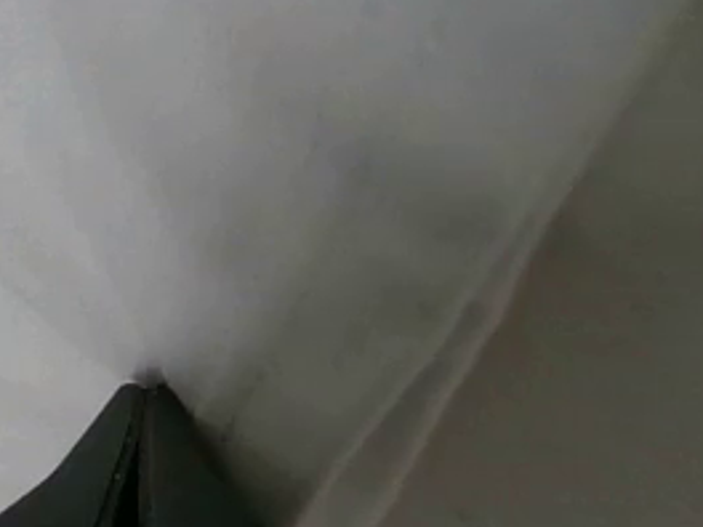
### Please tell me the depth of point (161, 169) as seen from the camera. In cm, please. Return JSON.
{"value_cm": 12}

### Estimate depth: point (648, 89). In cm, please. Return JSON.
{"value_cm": 9}

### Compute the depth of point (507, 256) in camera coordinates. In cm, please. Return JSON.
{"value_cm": 10}

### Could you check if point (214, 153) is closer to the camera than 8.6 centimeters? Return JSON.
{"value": false}

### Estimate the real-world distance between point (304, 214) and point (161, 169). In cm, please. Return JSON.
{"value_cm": 2}

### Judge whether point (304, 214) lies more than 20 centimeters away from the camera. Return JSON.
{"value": false}

